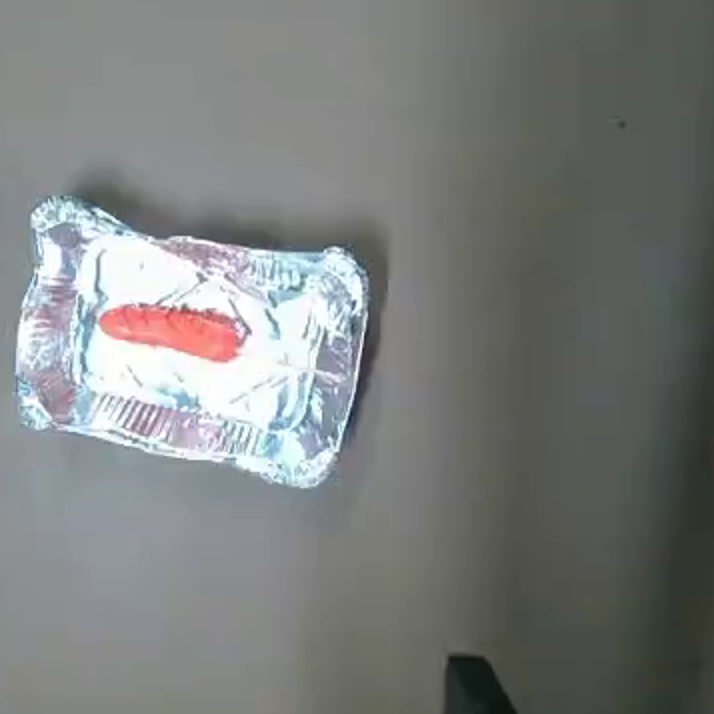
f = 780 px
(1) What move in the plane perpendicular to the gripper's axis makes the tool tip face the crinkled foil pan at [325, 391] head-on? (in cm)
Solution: 4.3 centimetres to the right and 2.0 centimetres up.
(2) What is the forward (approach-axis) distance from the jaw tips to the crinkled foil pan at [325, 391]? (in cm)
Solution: ~37.6 centimetres.
